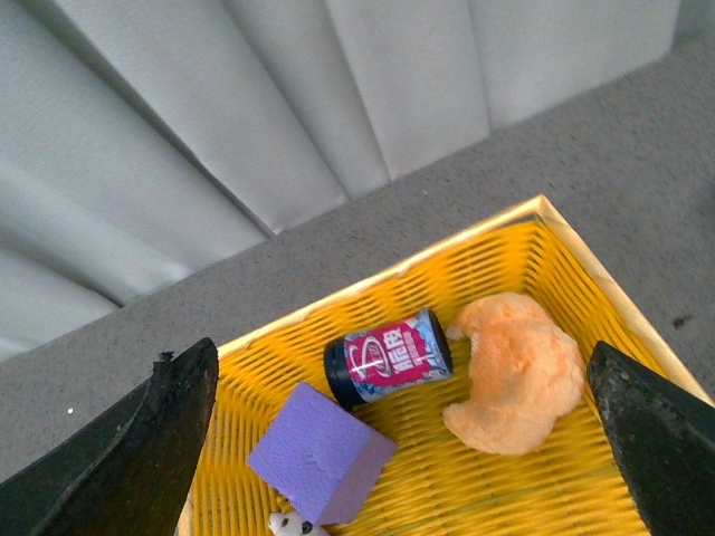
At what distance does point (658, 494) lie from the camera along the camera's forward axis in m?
0.08

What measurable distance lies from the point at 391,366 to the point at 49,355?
0.41m

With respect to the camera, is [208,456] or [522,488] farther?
[208,456]

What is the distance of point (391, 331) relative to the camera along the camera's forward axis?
291 mm

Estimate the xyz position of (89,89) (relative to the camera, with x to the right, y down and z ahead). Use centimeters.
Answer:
(-17.1, -11.8, 28.2)

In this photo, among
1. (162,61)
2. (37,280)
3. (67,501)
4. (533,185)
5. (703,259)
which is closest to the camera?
(67,501)

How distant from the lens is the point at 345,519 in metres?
0.27

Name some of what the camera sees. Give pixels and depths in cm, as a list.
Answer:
- yellow tray (503,262): 30.4 cm

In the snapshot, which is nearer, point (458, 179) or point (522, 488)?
point (522, 488)

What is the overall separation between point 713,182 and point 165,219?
1.412ft

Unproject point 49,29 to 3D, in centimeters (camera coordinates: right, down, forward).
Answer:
(-18.2, -14.5, 26.2)

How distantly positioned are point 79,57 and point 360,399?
0.28m

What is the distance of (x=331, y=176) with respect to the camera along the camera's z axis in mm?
399

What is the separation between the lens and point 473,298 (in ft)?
1.04

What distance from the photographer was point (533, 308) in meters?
0.27

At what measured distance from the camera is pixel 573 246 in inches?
10.44

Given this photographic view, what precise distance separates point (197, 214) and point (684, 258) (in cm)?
37.8

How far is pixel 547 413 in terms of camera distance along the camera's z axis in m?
0.24
